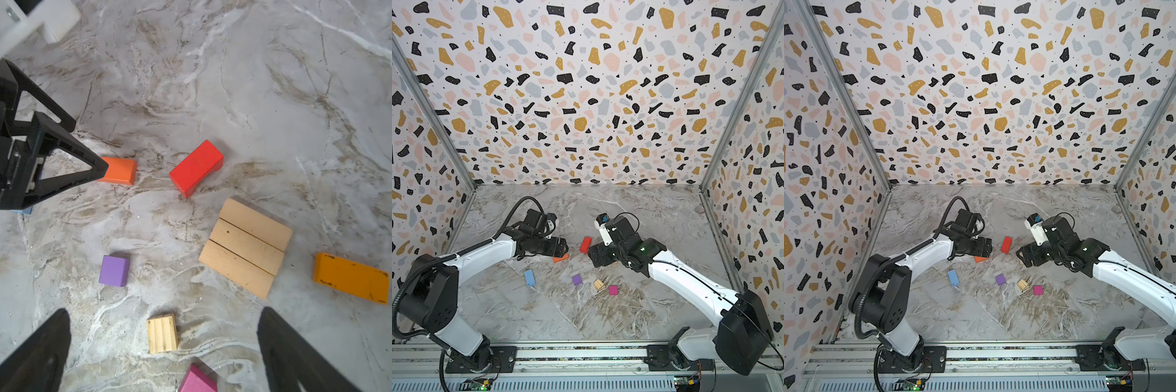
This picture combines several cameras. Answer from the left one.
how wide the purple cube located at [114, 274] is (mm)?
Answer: To fit around the purple cube located at [114, 274], the fingers should spread 32 mm.
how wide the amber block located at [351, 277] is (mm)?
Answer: To fit around the amber block located at [351, 277], the fingers should spread 29 mm.
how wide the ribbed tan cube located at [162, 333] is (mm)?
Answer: To fit around the ribbed tan cube located at [162, 333], the fingers should spread 31 mm.
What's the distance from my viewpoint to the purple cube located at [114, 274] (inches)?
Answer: The range from the camera to the purple cube located at [114, 274] is 10.0 in.
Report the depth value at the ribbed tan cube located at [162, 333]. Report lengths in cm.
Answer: The distance from the camera to the ribbed tan cube located at [162, 333] is 23.0 cm.
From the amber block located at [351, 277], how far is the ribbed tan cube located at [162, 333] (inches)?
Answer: The actual distance between the amber block located at [351, 277] and the ribbed tan cube located at [162, 333] is close to 7.6 in.
